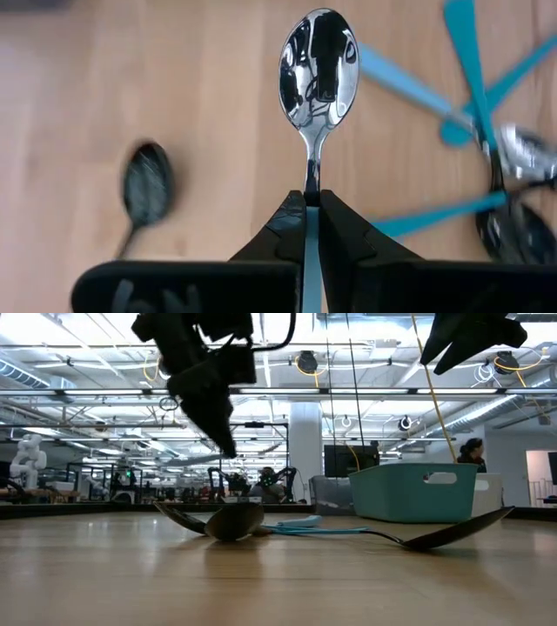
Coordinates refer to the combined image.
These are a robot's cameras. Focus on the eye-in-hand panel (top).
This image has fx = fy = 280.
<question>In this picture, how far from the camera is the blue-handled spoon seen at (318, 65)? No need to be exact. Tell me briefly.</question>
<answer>Maybe 10 cm.</answer>
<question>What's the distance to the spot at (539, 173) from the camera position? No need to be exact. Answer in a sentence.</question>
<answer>It's roughly 17 cm from the lens.</answer>
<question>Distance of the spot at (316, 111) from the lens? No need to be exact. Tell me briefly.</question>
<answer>Depth: 10 cm.</answer>
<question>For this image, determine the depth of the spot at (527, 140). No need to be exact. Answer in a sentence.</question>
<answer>Its depth is about 17 cm.</answer>
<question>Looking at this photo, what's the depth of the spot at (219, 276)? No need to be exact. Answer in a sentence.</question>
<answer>The spot at (219, 276) sits about 3 cm away.</answer>
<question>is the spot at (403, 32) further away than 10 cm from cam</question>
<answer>yes</answer>
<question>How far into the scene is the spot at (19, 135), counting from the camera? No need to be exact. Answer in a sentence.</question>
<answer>I'd say 23 cm.</answer>
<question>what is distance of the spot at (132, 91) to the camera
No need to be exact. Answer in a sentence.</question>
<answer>It's roughly 22 cm from the lens.</answer>
